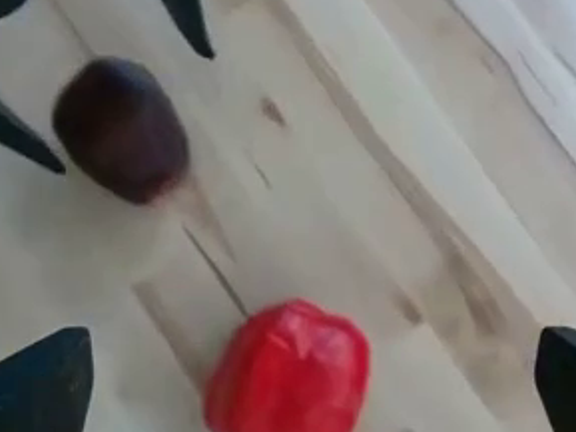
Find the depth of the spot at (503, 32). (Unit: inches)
It's roughly 17.2 inches from the lens.
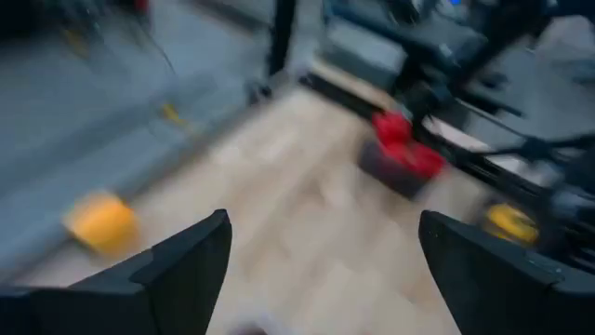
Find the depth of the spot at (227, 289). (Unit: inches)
It's roughly 18.6 inches from the lens.
